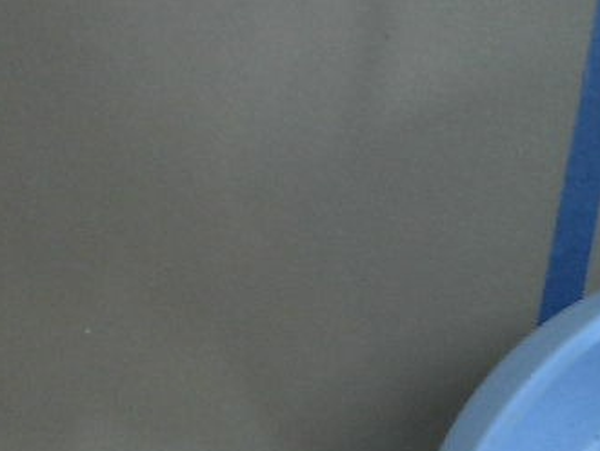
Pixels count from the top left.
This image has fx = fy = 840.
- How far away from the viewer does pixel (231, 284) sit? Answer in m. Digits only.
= 0.179
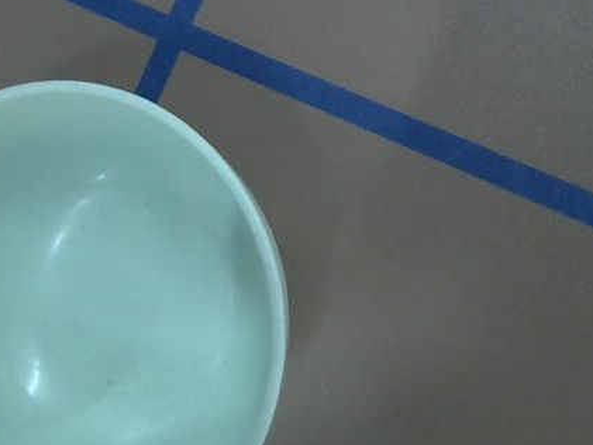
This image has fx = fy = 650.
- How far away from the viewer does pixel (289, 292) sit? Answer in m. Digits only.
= 0.228
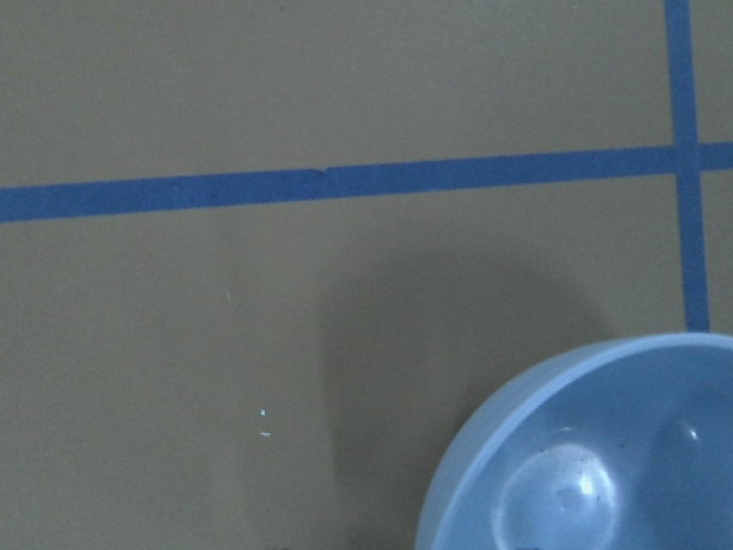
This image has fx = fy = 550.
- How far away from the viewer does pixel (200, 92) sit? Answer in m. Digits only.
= 0.168
